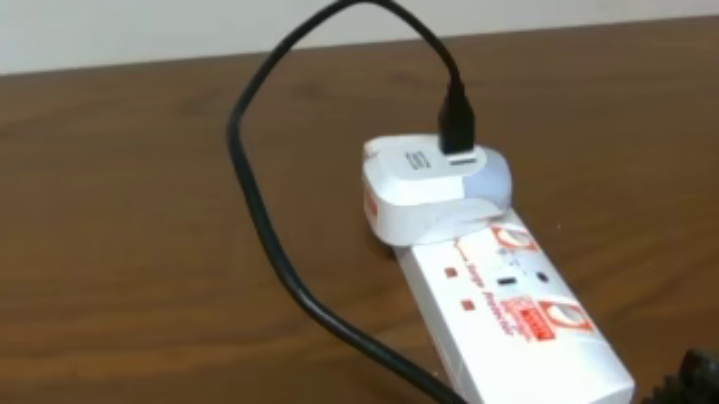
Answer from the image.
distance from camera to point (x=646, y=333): 34.8 cm
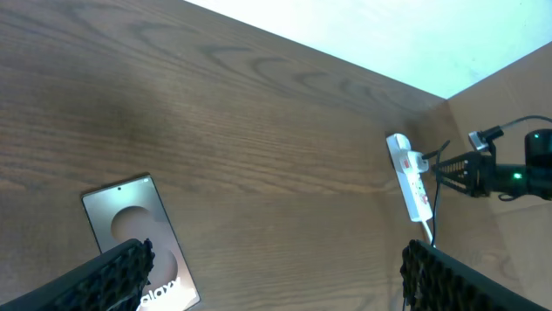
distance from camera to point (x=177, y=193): 36.9 cm
